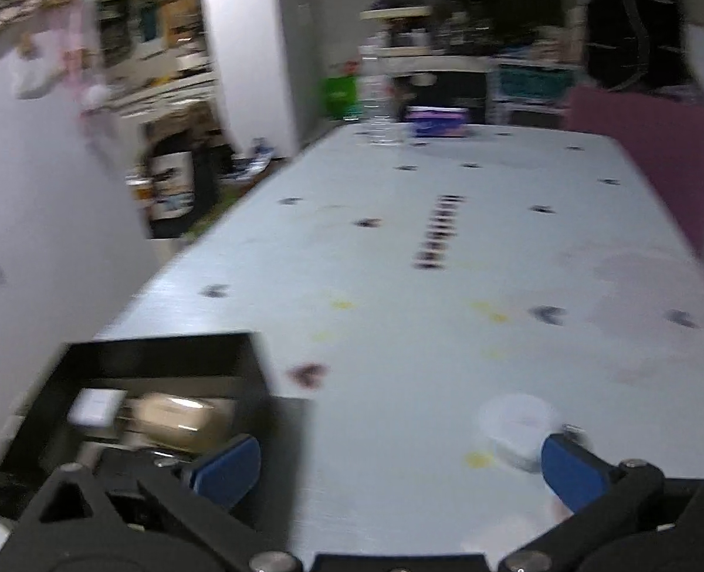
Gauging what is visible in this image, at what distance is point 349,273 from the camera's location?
488 mm

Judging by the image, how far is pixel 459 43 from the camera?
5.715 ft

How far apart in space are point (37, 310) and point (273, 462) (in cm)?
109.3

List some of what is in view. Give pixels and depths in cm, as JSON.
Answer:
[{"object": "box", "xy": [172, 357], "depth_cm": 32.6}]

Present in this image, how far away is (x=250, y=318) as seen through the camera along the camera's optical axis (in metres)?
0.442

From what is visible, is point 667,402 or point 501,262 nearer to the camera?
point 667,402

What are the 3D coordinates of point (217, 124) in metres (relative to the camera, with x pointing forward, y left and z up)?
(1.631, 0.554, 0.658)

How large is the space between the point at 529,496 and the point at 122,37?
140.94 inches

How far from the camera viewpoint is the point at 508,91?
1.717m

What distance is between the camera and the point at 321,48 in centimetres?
223.1

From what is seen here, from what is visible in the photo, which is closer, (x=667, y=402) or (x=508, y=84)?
(x=667, y=402)

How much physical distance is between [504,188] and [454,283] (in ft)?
0.925

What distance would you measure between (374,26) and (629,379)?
212.9cm

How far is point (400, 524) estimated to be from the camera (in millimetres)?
238

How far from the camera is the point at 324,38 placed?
2.236m

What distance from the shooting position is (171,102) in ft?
7.530

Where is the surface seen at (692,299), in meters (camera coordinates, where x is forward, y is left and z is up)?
(0.372, -0.369, -0.005)

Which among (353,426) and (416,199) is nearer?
(353,426)
